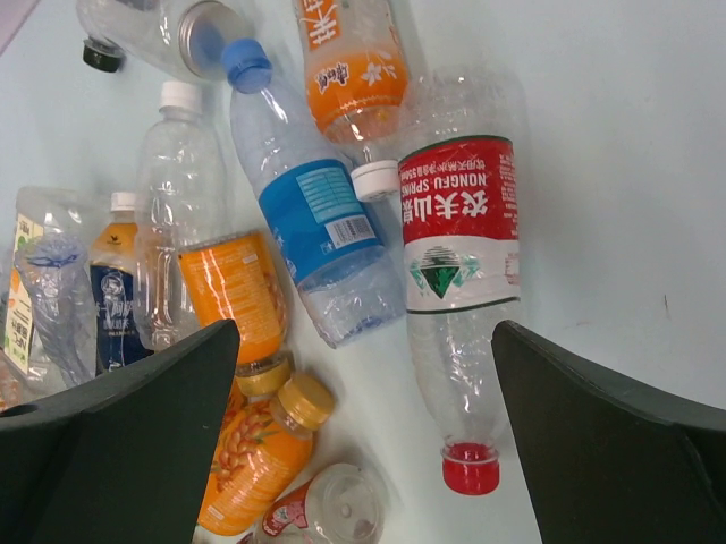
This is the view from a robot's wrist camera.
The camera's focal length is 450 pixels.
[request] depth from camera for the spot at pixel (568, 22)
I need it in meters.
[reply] 0.242 m
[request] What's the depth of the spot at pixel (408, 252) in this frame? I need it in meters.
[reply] 0.236 m
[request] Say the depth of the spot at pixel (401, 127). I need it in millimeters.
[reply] 240 mm
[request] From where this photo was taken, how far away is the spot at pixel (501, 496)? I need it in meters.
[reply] 0.274 m
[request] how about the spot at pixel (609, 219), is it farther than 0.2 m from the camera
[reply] yes
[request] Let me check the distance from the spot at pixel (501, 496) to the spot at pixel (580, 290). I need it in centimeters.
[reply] 13.7 cm
